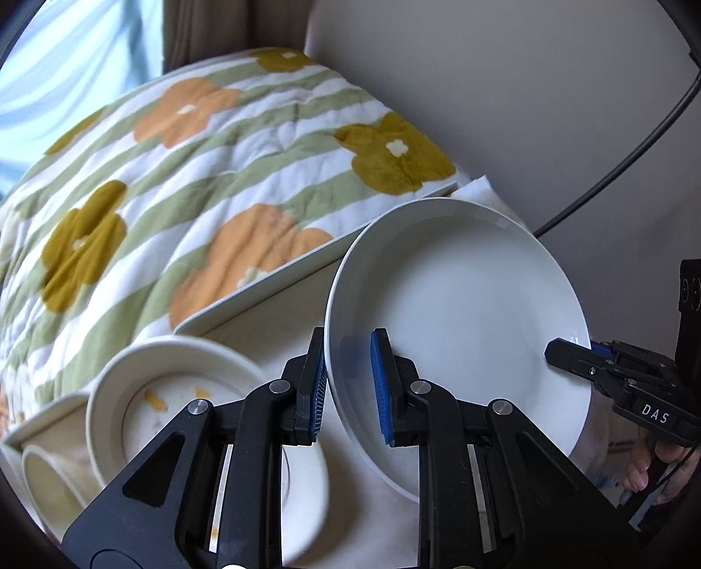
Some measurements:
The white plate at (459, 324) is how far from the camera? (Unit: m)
About 0.143m.
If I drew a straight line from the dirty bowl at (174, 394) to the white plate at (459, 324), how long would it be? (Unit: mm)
Best guess: 208mm.
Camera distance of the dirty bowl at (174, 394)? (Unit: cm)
Around 15.7cm.
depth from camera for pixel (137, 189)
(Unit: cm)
Its depth is about 43.3cm.
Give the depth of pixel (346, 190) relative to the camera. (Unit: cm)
Estimated at 52.6cm.
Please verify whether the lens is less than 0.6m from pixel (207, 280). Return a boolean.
True
